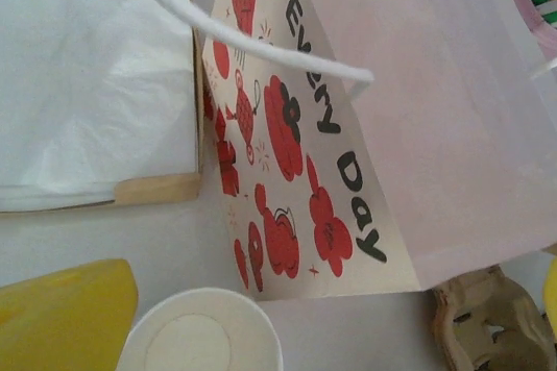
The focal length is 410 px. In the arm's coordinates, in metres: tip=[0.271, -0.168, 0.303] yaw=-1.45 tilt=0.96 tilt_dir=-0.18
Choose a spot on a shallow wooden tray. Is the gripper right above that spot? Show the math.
Shallow wooden tray: pixel (154, 184)
Spot straight below the gripper: (220, 307)
Error right in the picture ≈ -0.052 m
Error up in the picture ≈ 0.086 m
Picture right, in the arm's axes = (cos(yaw), sin(yaw)) = (cos(-1.45), sin(-1.45)) = (0.121, -0.993)
Picture up, in the arm's axes = (-sin(yaw), cos(yaw)) = (0.993, 0.121)
Move = error right · picture right + error up · picture up = -0.052 · (0.121, -0.993) + 0.086 · (0.993, 0.121) = (0.079, 0.062) m
New position = tip + move = (0.271, -0.168) + (0.079, 0.062) = (0.350, -0.106) m
Length of the move = √(0.079² + 0.062²) = 0.100 m
Lined up (within 0.02 m)? 0.100 ≥ 0.02, so no
